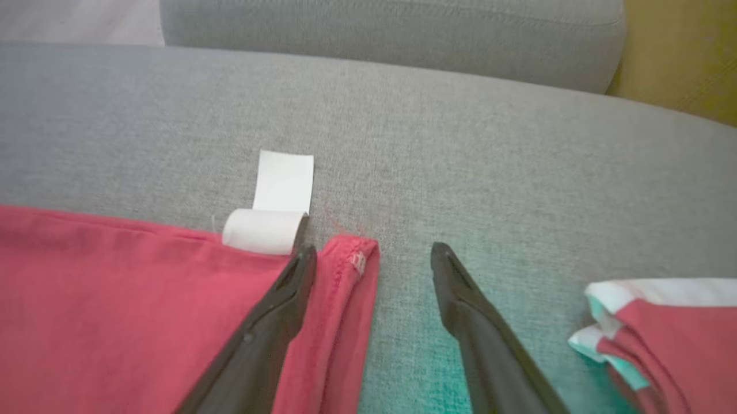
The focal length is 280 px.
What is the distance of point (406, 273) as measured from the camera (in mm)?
117

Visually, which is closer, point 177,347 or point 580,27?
point 177,347

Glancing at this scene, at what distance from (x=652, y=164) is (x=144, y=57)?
0.33 m

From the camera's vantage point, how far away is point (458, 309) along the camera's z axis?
0.08 m

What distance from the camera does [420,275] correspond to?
11.7 cm

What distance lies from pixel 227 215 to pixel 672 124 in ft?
0.96

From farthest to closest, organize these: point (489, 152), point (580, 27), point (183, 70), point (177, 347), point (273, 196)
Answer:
point (580, 27), point (183, 70), point (489, 152), point (273, 196), point (177, 347)

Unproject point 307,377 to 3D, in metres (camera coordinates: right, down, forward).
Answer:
(-0.020, 0.049, 0.093)

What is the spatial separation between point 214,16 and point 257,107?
220mm

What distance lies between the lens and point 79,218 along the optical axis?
0.363 feet

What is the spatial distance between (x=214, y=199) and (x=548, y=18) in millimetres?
357

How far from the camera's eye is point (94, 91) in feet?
0.54

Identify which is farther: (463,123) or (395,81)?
(395,81)

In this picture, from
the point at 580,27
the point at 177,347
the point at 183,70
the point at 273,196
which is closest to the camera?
the point at 177,347

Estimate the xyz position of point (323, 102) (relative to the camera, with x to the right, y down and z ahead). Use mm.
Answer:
(-27, -76, 168)

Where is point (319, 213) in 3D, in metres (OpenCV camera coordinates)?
(-0.022, -0.007, 0.128)

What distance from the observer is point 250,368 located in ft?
0.20

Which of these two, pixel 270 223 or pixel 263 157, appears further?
pixel 263 157

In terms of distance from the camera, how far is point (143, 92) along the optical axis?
0.541ft

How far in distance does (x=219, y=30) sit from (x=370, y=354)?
1.174 feet

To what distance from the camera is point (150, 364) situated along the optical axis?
0.304ft

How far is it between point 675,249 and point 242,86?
0.824 feet

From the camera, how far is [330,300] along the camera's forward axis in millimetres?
104
